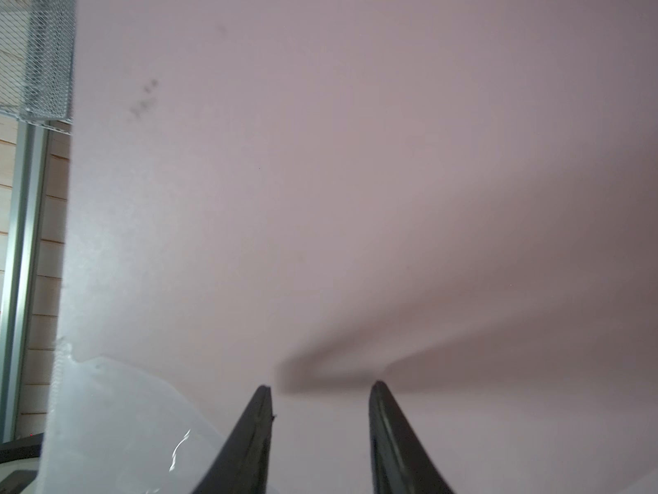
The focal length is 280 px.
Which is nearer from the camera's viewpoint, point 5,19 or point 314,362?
point 314,362

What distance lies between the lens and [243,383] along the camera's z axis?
0.385 ft

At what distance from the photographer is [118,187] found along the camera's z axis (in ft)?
0.318

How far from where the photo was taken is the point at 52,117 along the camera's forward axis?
36.9cm

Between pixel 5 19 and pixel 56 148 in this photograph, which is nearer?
pixel 5 19

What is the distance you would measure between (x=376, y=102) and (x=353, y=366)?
3.43 inches

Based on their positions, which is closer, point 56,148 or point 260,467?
point 260,467

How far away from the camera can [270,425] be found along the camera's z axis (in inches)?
3.40

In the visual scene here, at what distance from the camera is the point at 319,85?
85 millimetres

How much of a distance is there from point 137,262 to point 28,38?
442 millimetres

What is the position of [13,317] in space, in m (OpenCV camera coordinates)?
(-0.540, 0.113, 0.441)

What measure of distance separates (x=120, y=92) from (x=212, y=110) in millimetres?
35

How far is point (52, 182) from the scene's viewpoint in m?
0.425

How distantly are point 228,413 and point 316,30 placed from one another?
143 millimetres

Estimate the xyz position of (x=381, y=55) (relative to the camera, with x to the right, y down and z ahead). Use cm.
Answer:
(1.5, -5.4, 8.2)

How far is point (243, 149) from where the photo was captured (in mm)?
90

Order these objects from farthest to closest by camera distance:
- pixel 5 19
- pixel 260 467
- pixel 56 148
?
pixel 56 148 → pixel 5 19 → pixel 260 467

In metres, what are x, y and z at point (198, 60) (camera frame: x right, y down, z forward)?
(-0.043, -0.057, 0.087)

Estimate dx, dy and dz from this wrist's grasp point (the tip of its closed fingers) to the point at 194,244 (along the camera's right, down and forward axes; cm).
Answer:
(-4.3, -5.0, 0.5)

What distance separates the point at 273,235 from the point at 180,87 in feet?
0.183

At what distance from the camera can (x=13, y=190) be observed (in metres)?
0.389

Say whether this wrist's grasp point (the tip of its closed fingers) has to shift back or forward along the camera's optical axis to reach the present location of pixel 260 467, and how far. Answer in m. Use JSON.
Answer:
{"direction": "back", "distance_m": 0.020}

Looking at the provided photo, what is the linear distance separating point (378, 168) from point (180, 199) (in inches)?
2.75

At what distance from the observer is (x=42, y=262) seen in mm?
456

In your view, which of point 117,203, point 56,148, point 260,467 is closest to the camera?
point 260,467

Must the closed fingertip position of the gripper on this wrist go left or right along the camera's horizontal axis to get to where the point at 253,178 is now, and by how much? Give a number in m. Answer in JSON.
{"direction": "left", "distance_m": 0.019}

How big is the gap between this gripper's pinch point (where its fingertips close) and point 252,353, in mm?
32
